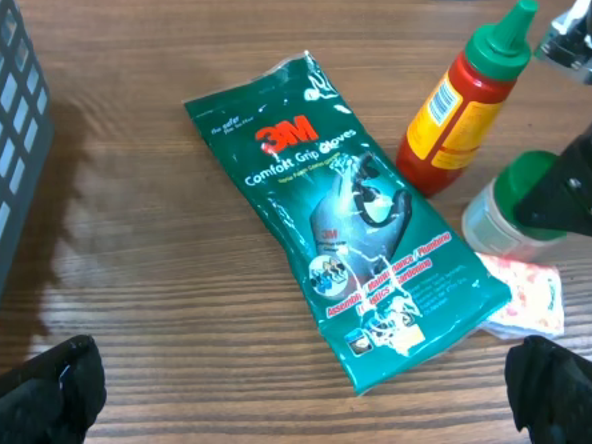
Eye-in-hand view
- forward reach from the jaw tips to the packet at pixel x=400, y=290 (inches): 7.4
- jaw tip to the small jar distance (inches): 10.8
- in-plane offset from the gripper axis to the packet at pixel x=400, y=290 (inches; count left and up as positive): [-2.6, -4.9]
